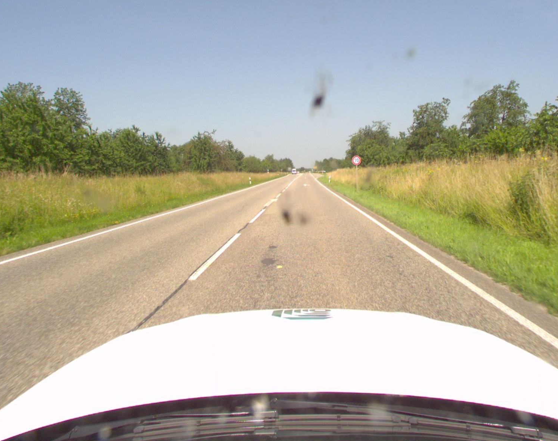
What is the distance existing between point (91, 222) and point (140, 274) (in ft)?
25.3

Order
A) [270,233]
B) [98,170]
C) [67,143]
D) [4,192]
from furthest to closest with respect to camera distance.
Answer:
[98,170]
[67,143]
[4,192]
[270,233]

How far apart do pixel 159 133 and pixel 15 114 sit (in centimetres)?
4797

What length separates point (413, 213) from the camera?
11612mm

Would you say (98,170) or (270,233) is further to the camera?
(98,170)

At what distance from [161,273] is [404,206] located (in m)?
11.0

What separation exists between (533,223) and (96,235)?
1043 cm

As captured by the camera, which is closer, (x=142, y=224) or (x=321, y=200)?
(x=142, y=224)

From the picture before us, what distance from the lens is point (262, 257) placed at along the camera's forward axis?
269 inches

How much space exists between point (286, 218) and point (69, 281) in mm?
7605

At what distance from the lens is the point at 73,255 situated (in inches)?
296

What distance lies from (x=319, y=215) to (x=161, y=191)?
44.0ft

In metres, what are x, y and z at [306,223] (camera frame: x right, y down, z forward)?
(0.88, 0.04, 11.11)

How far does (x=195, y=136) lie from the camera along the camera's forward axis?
208 feet

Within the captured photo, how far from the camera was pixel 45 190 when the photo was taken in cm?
1361

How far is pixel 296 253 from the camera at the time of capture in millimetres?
7152

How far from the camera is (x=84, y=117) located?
50.9 m

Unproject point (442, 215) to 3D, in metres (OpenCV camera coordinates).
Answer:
(5.44, -0.20, 11.87)

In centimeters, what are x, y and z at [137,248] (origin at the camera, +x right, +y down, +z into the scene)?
(-300, 54, 806)

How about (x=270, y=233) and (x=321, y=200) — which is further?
(x=321, y=200)

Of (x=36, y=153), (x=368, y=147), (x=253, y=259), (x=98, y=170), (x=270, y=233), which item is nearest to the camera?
(x=253, y=259)

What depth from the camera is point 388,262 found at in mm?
6324

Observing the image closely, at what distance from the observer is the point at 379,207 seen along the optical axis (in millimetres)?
13646
